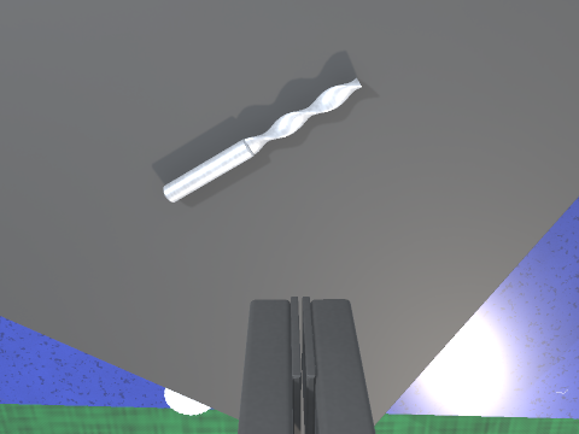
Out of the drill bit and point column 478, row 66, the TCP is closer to the drill bit.
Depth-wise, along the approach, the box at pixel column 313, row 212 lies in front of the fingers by 0.094m.
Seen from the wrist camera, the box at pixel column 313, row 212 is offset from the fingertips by 0.007m right.
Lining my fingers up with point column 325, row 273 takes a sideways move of 0.012m right.
